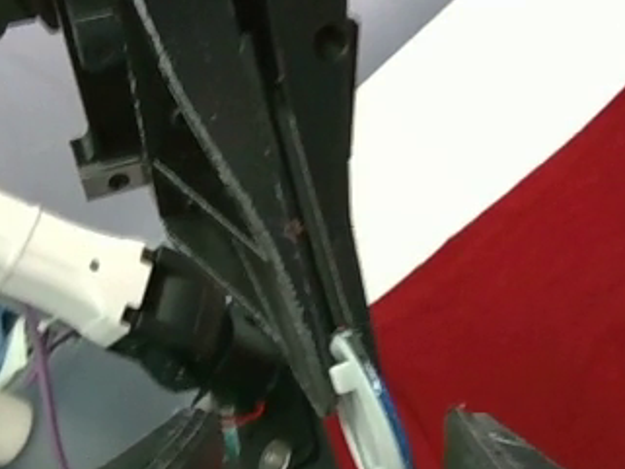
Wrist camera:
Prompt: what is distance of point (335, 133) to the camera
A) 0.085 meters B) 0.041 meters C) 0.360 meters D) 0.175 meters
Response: D) 0.175 meters

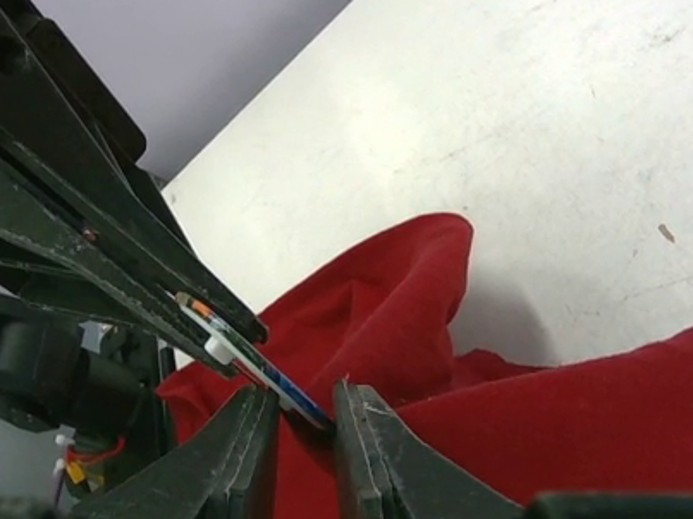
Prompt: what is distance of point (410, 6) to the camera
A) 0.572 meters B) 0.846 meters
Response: A) 0.572 meters

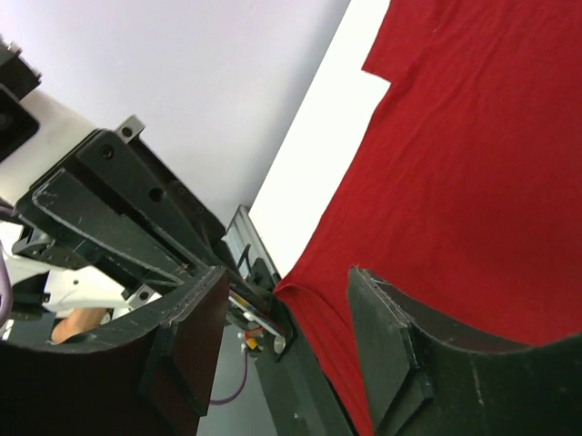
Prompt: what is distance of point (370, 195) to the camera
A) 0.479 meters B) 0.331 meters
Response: A) 0.479 meters

